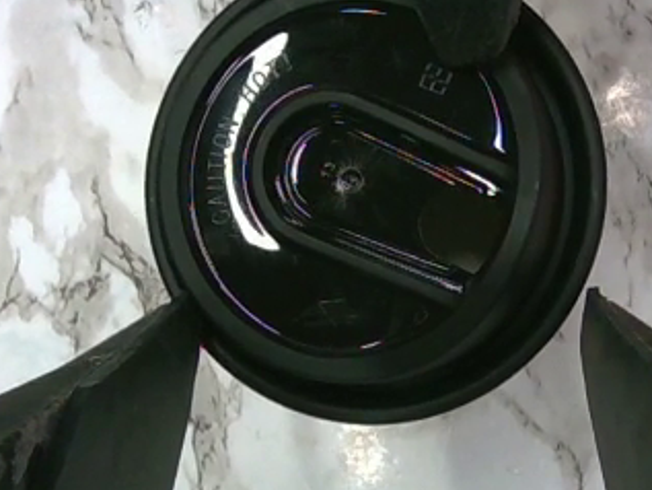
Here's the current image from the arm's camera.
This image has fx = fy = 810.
- From the camera's point of view, which is nearer: the spot at pixel (17, 237) or the spot at pixel (609, 418)? Reply in plain English.
- The spot at pixel (609, 418) is nearer.
- From the camera's point of view, which is nearer: the spot at pixel (428, 87) or the spot at pixel (56, 204)? Reply in plain English.
- The spot at pixel (428, 87) is nearer.
- From the camera's point of view, which is nearer: the spot at pixel (564, 340) or the spot at pixel (539, 89)? Reply in plain English.
- The spot at pixel (539, 89) is nearer.
- What's the depth to the spot at pixel (558, 91)? A rough figure will do. Reply in plain English.
- 141 millimeters, roughly.
- Work out how far the spot at pixel (428, 87) is from the spot at pixel (564, 340). A rough figure will do. Reply in plain English.
- Close to 118 millimeters.
